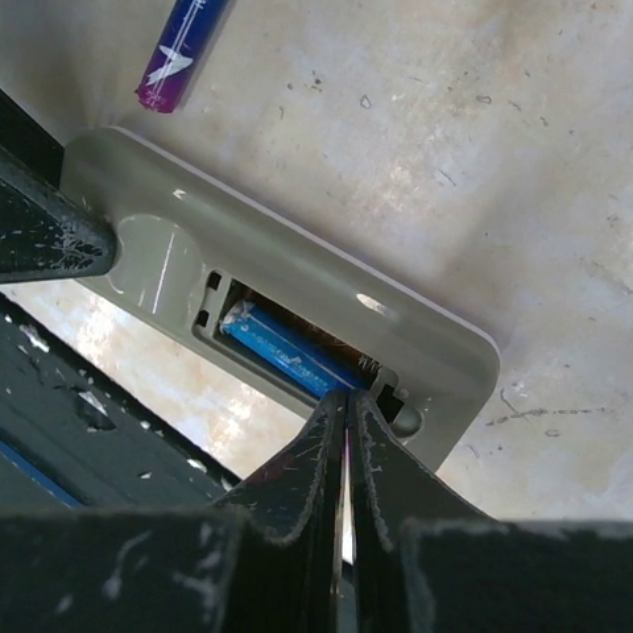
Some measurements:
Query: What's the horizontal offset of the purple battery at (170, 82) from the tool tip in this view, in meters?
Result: left 0.045 meters
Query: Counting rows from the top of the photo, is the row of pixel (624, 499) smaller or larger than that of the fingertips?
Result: larger
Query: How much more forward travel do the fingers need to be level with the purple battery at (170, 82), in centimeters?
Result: 5.9 centimeters
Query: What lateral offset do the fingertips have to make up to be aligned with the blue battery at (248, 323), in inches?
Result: left 1.0 inches
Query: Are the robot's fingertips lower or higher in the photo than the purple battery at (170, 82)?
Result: lower
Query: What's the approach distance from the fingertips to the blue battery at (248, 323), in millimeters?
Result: 16 millimeters
